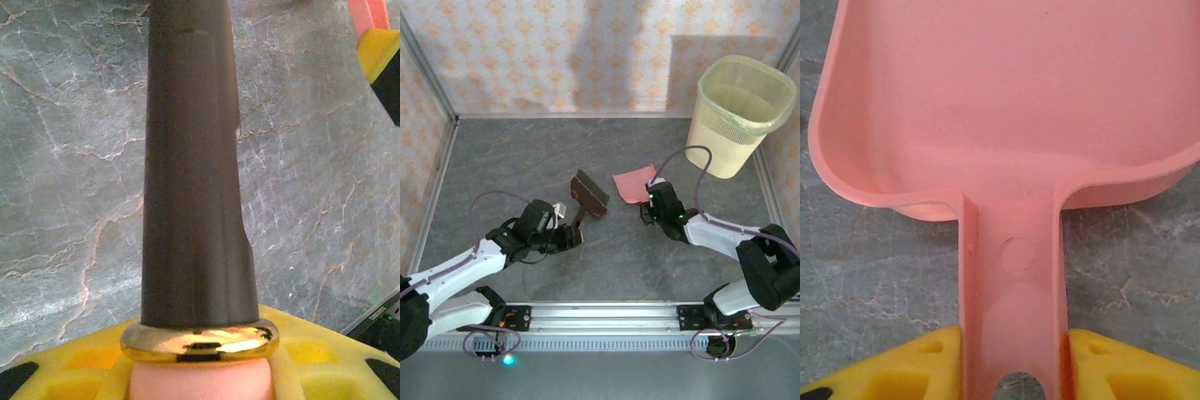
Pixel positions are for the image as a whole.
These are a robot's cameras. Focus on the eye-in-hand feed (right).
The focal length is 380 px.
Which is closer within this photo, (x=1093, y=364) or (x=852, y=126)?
(x=1093, y=364)

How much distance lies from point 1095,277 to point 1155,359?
0.217ft

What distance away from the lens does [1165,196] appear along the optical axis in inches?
5.62

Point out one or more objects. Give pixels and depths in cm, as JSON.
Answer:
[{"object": "dustpan", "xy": [1026, 90], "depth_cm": 15.3}, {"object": "table", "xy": [1192, 296], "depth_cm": 13.1}]

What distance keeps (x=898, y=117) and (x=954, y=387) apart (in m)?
0.118

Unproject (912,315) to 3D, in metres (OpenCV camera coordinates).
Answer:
(-0.032, 0.043, 0.144)

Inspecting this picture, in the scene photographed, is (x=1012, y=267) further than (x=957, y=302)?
No

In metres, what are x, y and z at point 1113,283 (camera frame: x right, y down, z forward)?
(0.041, 0.031, 0.137)

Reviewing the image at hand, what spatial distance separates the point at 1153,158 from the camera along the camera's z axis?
0.132 meters

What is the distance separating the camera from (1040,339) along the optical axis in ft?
0.299

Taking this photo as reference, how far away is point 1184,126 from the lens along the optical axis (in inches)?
5.09

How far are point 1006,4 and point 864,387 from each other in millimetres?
154

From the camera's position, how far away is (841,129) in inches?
5.46

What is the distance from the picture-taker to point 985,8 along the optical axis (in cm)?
16.6

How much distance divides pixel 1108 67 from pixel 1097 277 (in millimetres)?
81

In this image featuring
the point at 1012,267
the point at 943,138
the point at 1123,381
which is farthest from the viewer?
the point at 943,138

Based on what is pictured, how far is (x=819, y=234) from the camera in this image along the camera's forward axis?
0.520 ft

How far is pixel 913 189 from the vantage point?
0.492 ft
